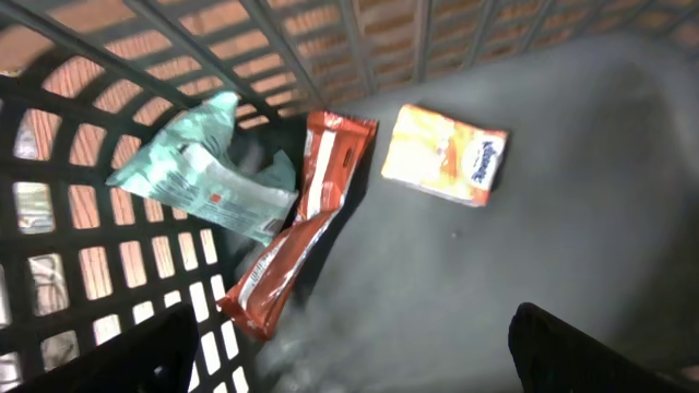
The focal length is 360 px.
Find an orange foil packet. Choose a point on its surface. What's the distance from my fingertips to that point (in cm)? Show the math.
Where the fingertips would meet: pixel (349, 322), depth ≈ 9.5 cm
Orange foil packet: pixel (339, 134), depth ≈ 26.0 cm
Ahead = object depth - fingertip depth = 26.0 - 9.5 = 16.5 cm
Right of the fingertips ≈ -0.9 cm
Down from the fingertips ≈ -7.9 cm
Straight-line distance = √(ahead² + right² + down²) = √(16.5² + (-0.9)² + (-7.9)²) = 18.3 cm
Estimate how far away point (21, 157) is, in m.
0.151
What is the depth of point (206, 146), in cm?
19.6
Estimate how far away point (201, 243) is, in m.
0.257
